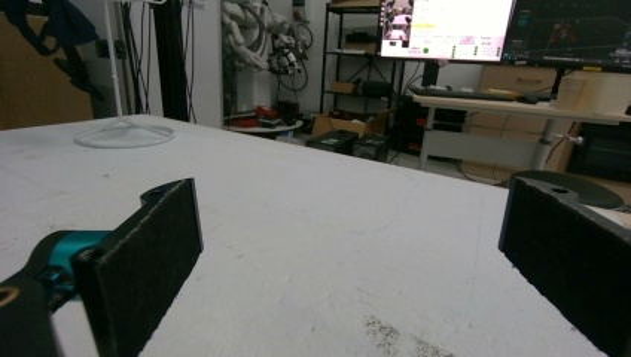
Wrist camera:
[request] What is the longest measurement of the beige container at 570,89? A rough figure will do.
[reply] 12 cm
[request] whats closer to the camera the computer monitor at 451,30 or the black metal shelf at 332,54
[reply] the computer monitor
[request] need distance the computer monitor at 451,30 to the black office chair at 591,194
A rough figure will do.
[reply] 96 cm
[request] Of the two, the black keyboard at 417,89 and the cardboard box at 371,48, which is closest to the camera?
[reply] the black keyboard
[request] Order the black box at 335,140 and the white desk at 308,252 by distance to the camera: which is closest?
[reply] the white desk
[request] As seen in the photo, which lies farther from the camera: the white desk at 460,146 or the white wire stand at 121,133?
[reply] the white desk
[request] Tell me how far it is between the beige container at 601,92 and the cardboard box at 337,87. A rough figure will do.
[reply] 227 cm
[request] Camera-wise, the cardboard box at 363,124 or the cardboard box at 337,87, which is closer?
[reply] the cardboard box at 363,124
